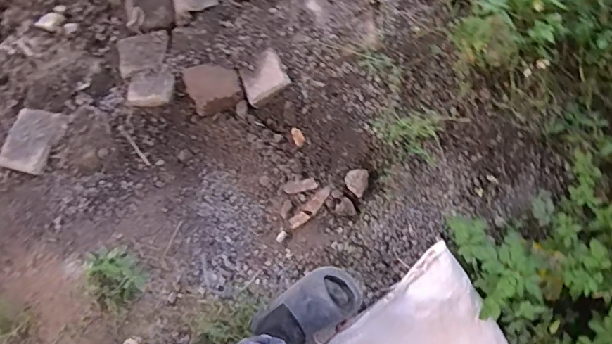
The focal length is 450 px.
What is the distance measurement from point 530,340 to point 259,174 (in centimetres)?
64.8

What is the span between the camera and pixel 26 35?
1.213 m

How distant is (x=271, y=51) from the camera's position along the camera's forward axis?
3.437 feet

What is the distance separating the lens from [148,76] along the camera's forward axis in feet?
3.550

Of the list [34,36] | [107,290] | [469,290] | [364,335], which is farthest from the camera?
[34,36]

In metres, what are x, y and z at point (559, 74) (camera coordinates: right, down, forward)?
(0.520, -0.199, 0.848)

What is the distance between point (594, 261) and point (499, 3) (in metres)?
0.474

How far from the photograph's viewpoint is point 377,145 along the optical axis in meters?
0.968

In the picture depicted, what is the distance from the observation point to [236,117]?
1.067 meters

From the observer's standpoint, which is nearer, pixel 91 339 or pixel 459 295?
pixel 459 295

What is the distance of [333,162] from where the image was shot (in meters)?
1.018

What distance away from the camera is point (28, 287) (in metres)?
1.097

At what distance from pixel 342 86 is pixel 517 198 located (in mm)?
445

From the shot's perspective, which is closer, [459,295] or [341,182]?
[459,295]

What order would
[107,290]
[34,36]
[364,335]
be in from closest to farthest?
[364,335] → [107,290] → [34,36]

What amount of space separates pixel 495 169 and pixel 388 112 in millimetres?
258

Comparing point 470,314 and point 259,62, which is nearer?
point 470,314

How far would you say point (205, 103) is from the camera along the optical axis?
104.3cm

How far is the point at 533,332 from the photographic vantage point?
795 millimetres

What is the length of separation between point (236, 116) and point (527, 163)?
2.146ft

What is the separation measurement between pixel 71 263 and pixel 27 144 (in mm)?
284

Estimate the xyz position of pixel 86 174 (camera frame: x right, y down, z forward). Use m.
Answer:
(-0.476, -0.002, 1.095)

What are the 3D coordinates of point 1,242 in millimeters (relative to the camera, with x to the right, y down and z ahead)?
(-637, 142, 1095)
